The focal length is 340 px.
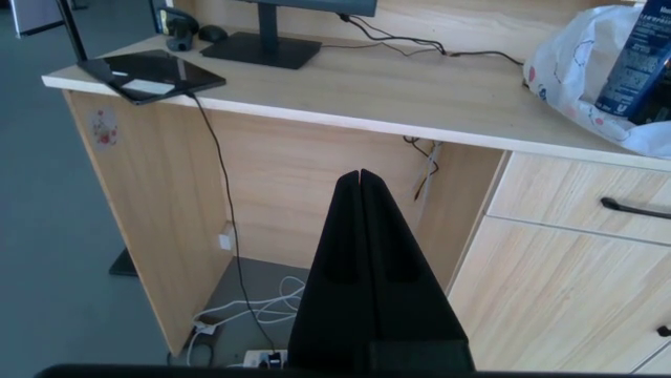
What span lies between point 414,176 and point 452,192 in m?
0.34

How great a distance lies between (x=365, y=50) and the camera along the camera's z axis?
836mm

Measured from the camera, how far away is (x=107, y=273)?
1.43 metres

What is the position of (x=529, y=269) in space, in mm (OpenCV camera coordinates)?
(357, 135, 668)

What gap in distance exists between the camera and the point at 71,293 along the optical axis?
4.453 feet

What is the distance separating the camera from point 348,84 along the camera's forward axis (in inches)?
25.45

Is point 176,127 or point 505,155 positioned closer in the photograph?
point 505,155

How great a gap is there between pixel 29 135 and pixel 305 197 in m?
1.96

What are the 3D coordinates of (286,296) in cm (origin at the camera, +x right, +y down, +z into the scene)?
(-21.7, 38.3, 135.3)

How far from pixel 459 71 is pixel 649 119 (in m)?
0.34

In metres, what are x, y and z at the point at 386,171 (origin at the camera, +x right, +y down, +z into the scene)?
(0.144, -0.087, 1.140)

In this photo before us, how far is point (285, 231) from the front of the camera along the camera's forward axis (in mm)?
1367

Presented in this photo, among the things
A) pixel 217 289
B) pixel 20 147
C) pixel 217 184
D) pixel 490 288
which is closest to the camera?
pixel 490 288

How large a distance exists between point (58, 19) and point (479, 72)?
3.629 ft

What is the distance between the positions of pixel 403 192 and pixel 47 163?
1.98m

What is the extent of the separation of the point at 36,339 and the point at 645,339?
5.905ft

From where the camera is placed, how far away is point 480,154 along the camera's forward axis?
0.65 m

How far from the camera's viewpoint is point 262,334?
1.25m

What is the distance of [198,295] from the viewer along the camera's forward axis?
4.046 feet

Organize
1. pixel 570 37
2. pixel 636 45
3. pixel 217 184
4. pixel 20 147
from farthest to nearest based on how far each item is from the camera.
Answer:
pixel 20 147
pixel 217 184
pixel 570 37
pixel 636 45

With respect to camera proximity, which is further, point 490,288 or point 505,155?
point 490,288

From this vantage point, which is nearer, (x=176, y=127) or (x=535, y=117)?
(x=535, y=117)

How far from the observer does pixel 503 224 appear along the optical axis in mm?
612
